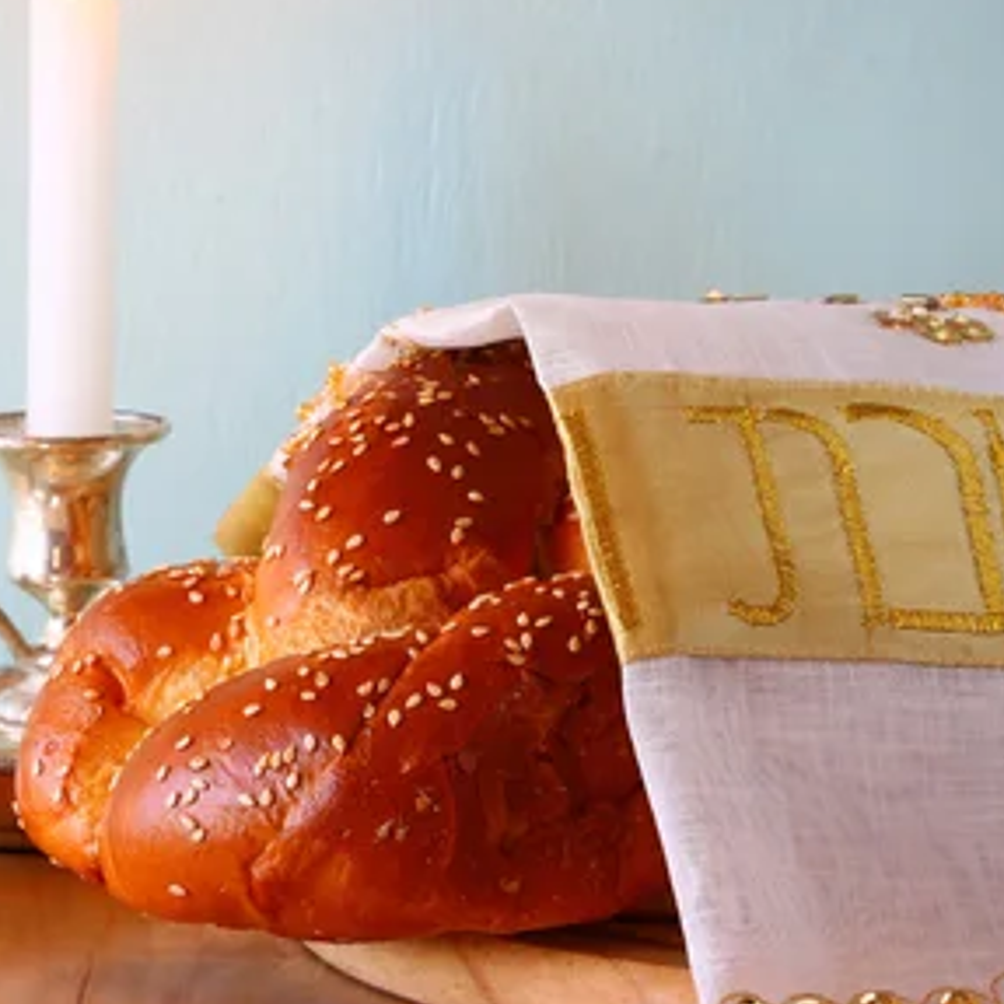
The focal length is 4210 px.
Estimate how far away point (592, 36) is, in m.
1.085
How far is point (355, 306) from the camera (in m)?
1.090
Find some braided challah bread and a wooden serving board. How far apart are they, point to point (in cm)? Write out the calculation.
Braided challah bread: pixel (362, 694), depth: about 84.0 cm
Wooden serving board: pixel (547, 984), depth: about 84.5 cm
Offset across the image: about 7.0 cm
Depth offset = 84.5 - 84.0 = 0.5 cm
Distance = sqrt(offset across the image^2 + depth offset^2) = sqrt(7.0^2 + 0.5^2) = 7.0 cm
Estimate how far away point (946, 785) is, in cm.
82.9
